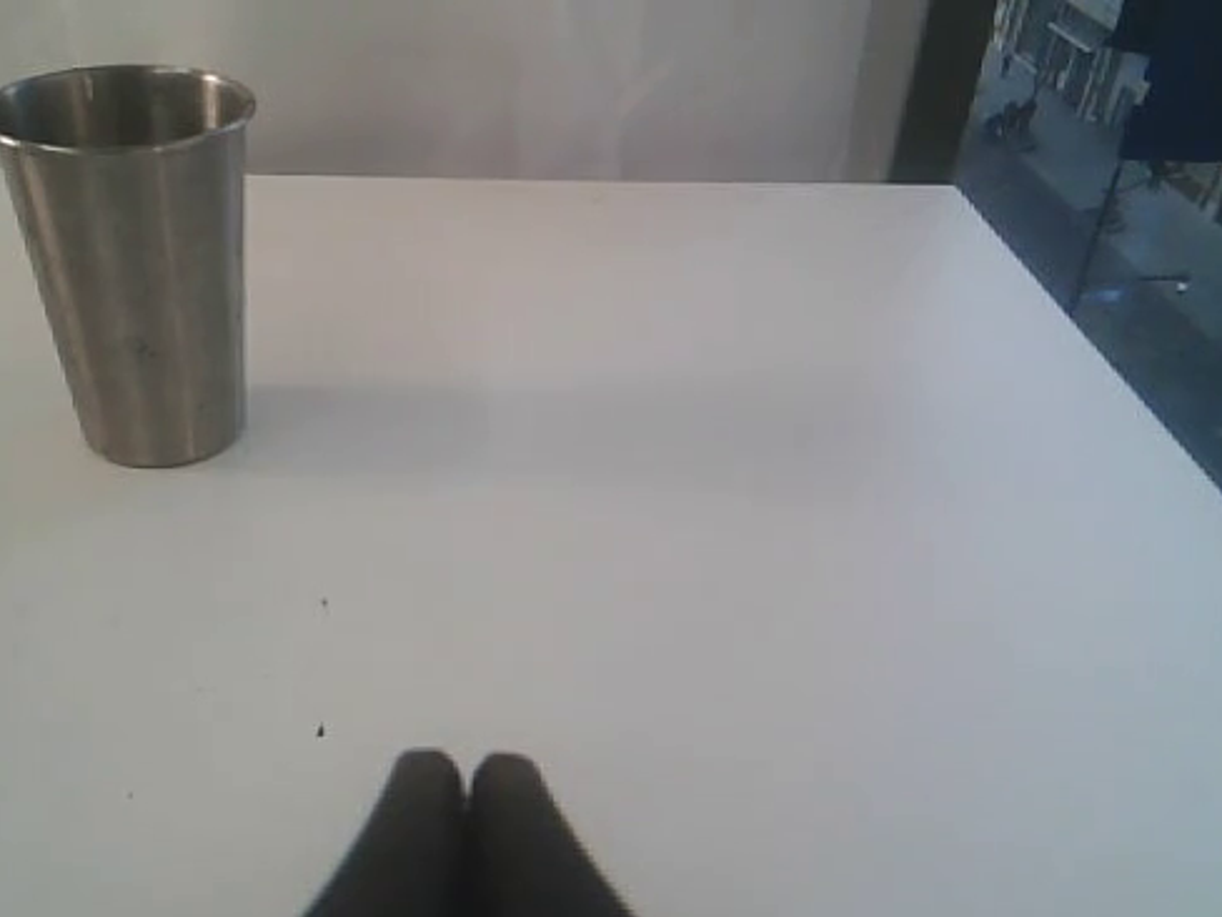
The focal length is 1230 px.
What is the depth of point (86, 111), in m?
0.439
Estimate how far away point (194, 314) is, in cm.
42.2
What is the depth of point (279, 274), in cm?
61.0
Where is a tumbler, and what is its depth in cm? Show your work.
Position in the image: (131, 261)
Edges: (115, 66), (115, 462)
Size in pixels = 462 - 66 = 396 px
Actual size ≈ 14.0 cm
Distance from the camera = focal length · actual size / size in pixels = 1230 · 14.0 / 396 = 43.5 cm
